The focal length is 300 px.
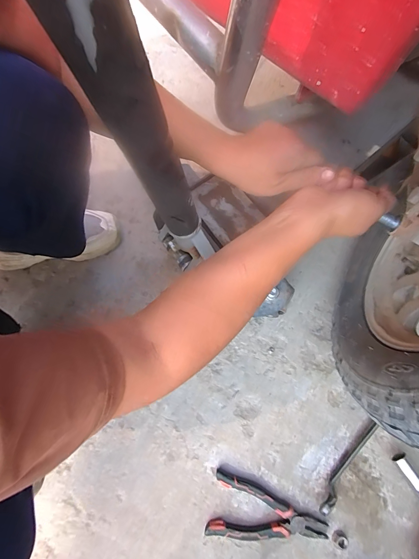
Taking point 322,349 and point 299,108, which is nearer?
point 299,108

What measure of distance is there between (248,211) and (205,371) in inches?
11.82

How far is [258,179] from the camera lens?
0.34m

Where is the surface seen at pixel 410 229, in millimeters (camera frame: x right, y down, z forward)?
(228, -57, 342)

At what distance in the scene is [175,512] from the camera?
1.635 ft

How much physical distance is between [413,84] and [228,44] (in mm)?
350

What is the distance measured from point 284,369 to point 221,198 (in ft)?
1.09

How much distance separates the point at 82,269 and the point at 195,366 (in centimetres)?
44.2

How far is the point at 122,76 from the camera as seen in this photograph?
169mm

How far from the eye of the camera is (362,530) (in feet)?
1.58

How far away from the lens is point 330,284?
23.86 inches

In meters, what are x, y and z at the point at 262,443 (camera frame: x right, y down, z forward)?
(0.092, 0.286, 0.525)

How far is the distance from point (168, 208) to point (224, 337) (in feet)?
0.51

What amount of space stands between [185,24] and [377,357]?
40.8 cm

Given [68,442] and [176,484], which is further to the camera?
[176,484]

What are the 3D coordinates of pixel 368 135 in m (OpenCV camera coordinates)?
(0.244, -0.221, 0.462)

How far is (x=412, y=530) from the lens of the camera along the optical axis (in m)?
0.48

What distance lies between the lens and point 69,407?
0.19 meters

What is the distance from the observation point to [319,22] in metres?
0.27

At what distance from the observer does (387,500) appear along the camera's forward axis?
1.617ft

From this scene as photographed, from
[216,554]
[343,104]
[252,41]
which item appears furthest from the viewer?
[216,554]

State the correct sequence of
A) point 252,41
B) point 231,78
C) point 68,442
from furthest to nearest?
point 231,78 → point 252,41 → point 68,442

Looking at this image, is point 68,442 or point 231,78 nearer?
point 68,442
